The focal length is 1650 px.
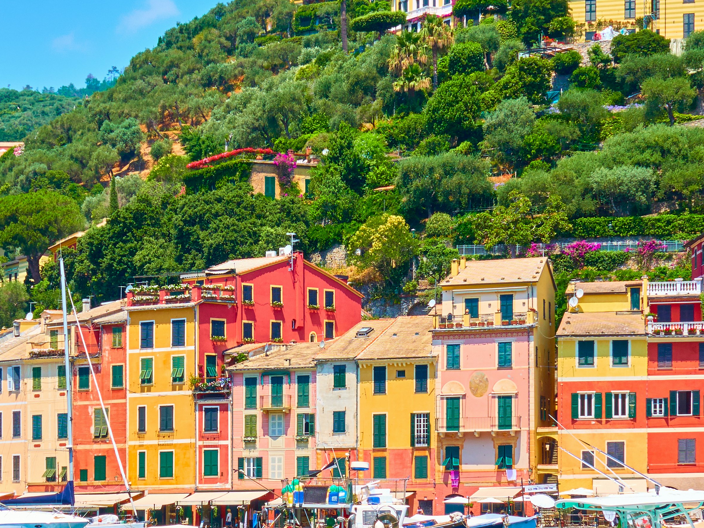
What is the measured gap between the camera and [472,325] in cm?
7857

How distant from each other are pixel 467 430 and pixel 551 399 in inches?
196

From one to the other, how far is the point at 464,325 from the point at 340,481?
956 cm

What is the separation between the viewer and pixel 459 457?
78332 millimetres

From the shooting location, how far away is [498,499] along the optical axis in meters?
74.0

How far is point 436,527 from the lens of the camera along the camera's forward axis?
60954 mm

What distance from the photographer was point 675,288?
3028 inches

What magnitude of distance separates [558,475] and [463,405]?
5590 mm

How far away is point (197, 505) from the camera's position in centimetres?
7907

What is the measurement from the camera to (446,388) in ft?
257

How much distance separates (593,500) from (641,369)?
3782 centimetres

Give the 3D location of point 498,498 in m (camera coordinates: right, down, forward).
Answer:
(6.53, 10.47, 73.83)

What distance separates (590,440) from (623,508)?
124 ft

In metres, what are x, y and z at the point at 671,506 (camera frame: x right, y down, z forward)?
(7.28, 5.54, 37.87)

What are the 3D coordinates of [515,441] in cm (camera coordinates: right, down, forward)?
(762, 830, 7752)

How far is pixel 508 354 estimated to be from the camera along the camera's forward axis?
77.9 m

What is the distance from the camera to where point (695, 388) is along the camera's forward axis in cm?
7540

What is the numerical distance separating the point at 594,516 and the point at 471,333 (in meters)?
10.6
